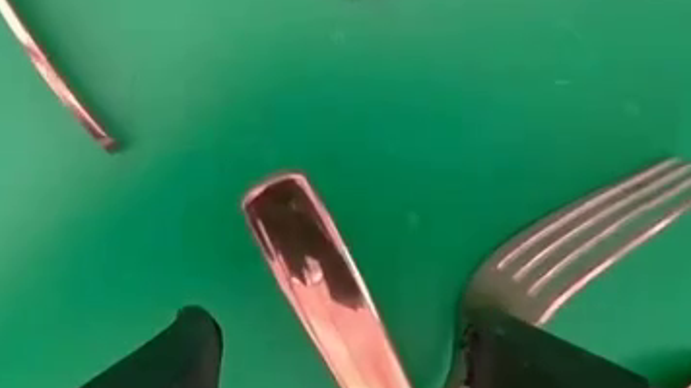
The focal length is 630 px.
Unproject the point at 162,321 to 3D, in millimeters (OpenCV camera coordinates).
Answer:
(-42, 29, 140)

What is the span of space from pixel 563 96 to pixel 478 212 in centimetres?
3.1

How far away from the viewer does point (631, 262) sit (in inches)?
6.02

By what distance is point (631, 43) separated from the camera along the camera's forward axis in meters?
0.144

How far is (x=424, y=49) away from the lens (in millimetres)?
138

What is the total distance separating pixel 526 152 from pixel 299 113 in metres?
0.051

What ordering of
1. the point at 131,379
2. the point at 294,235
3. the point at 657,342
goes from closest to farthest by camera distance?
the point at 131,379 → the point at 294,235 → the point at 657,342

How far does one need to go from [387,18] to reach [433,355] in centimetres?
7.8

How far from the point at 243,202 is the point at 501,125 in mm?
59

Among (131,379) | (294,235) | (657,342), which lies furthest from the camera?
(657,342)

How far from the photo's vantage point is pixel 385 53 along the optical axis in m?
0.137

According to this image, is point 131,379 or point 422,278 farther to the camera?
point 422,278

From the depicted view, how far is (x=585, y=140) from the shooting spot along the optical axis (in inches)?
5.77

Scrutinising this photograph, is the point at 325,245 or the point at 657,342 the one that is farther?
the point at 657,342

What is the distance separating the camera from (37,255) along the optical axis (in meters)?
0.135

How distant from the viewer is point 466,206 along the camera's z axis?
0.145 metres

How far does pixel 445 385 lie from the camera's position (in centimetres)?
15.2

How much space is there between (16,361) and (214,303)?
49mm

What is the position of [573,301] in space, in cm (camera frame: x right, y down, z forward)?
(5.3, 2.5, 15.2)

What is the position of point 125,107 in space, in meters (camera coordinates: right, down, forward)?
(-0.047, -0.019, 0.132)

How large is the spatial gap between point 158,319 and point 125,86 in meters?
0.053

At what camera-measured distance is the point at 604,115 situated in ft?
0.479
